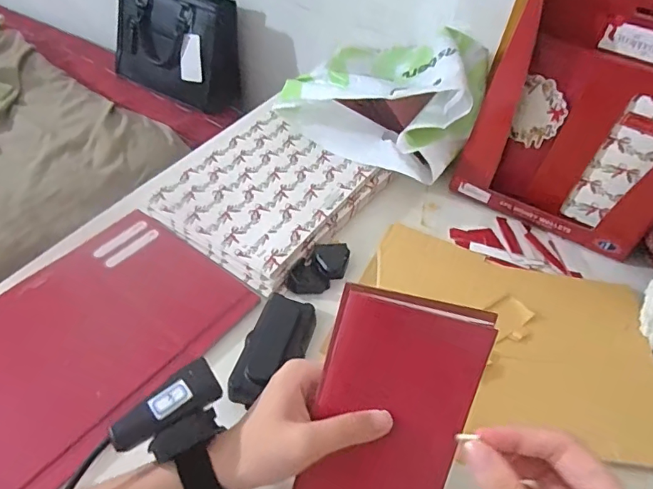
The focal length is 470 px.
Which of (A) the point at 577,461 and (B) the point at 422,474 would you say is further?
(B) the point at 422,474

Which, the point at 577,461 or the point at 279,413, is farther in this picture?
the point at 279,413

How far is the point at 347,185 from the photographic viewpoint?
549 mm

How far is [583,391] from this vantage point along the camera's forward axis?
42.5 cm

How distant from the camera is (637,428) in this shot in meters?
0.41

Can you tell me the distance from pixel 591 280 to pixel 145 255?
0.47m

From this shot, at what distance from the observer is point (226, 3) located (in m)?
0.85

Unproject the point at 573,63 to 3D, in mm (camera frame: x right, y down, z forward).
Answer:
(229, -170, 469)

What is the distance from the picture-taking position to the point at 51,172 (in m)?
0.71

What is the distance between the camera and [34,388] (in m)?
0.40

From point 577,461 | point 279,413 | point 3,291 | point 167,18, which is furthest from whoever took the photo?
point 167,18

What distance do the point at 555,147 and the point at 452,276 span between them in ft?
0.56

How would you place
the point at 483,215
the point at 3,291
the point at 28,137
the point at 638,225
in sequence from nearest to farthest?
the point at 3,291
the point at 638,225
the point at 483,215
the point at 28,137

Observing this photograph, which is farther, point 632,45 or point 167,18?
point 167,18

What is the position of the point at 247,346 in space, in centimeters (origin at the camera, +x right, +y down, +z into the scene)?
(-7.0, 9.0, 41.0)

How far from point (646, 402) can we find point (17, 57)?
1.19 m

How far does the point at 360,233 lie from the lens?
530mm

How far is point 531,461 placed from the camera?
255mm

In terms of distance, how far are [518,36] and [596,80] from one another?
0.08 m

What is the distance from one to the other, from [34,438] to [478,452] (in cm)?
36.5

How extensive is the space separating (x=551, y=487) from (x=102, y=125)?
32.44 inches

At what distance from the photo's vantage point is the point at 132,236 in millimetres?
493

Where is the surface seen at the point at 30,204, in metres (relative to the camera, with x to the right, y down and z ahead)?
(-0.439, -0.060, 0.668)
